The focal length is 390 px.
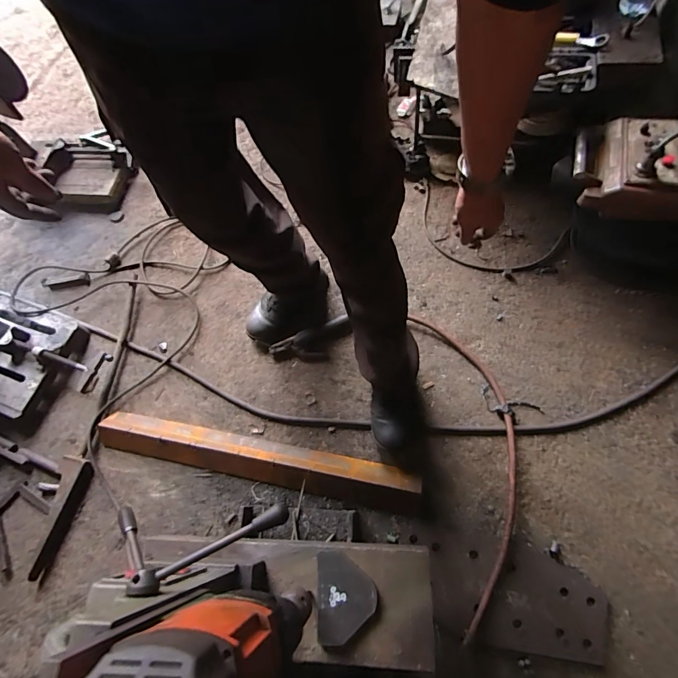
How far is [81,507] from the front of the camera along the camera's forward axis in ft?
3.208

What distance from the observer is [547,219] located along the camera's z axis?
1122 millimetres

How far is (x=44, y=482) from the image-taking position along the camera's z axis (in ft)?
3.236

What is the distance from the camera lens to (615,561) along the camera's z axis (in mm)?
808

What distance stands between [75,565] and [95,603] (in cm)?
54.1

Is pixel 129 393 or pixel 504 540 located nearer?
pixel 504 540

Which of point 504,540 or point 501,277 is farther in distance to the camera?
point 501,277

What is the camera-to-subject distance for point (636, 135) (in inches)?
32.79

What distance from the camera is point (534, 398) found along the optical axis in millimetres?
958

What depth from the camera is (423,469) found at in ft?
3.033

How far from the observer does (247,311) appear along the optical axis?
115.6 cm

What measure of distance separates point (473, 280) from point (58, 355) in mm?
1154

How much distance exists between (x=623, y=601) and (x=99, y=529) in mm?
1160

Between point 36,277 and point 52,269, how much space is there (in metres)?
0.051

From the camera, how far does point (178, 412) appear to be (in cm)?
105.6

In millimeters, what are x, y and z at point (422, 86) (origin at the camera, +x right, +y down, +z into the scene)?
(211, -638, 996)

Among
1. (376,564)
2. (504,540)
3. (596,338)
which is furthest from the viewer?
(596,338)

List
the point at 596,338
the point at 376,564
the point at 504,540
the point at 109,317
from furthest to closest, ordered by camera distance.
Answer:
the point at 109,317, the point at 596,338, the point at 504,540, the point at 376,564

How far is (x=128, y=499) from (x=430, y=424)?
76.6 centimetres

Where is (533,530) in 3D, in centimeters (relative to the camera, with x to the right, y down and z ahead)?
(42.0, 41.5, 85.2)

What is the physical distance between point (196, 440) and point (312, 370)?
13.32 inches

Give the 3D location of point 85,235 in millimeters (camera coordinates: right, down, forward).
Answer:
(-847, -345, 1317)
